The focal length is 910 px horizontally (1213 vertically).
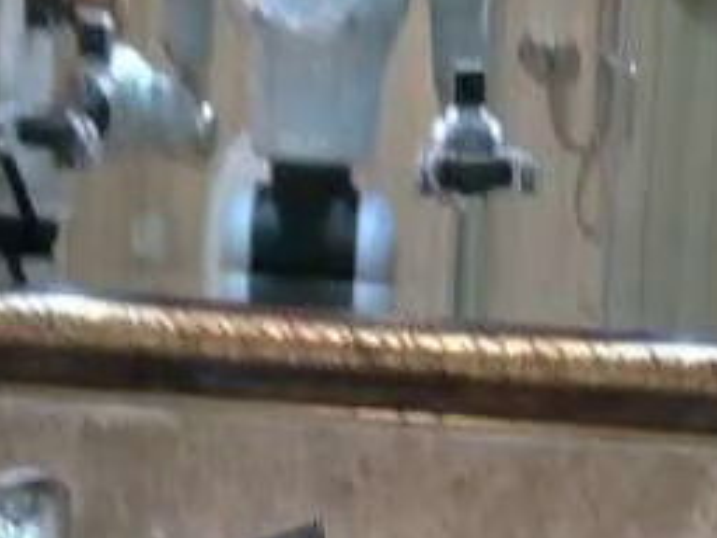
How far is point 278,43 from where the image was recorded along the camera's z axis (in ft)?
4.358

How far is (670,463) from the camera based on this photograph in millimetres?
587

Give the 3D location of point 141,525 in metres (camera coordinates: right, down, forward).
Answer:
(-0.140, 0.127, 0.633)

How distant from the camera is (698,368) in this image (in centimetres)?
56.5

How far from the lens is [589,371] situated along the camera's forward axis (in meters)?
0.575

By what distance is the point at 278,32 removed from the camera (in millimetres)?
1323

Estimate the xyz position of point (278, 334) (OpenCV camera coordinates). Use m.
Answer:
(-0.048, 0.030, 0.592)

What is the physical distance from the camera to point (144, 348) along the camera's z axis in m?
0.601

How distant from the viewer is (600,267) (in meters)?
2.587

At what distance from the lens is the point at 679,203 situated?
102.14 inches

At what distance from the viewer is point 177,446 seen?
0.623 meters

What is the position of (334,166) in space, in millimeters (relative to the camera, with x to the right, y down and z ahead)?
(-29, -117, 1374)
